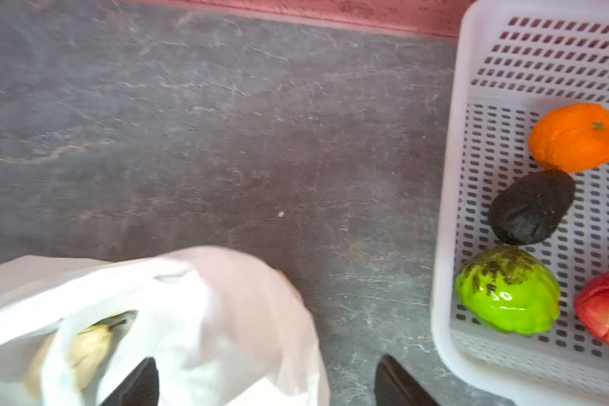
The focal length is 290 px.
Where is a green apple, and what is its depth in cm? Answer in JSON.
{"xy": [507, 290], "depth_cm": 25.2}
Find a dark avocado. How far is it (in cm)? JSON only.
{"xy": [531, 207], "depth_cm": 28.5}
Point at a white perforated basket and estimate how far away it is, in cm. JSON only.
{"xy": [449, 272], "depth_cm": 23.4}
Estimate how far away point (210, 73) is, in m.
0.44
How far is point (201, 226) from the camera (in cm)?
38.0
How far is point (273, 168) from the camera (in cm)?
38.9
